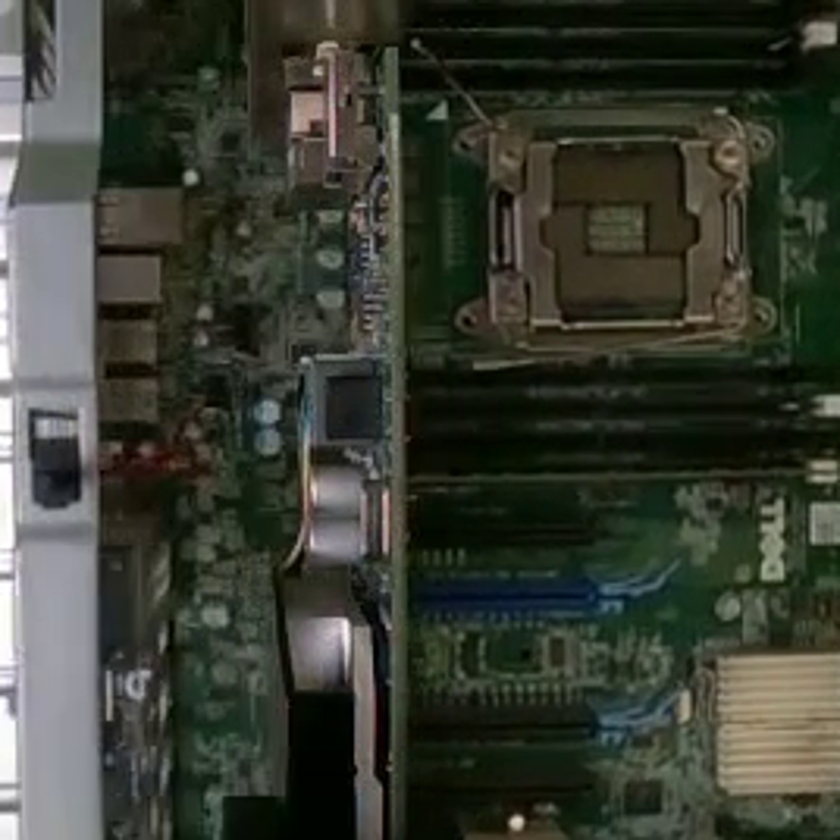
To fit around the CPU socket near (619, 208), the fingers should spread 3.2 inches.
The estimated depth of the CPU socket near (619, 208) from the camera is 15.4 inches.
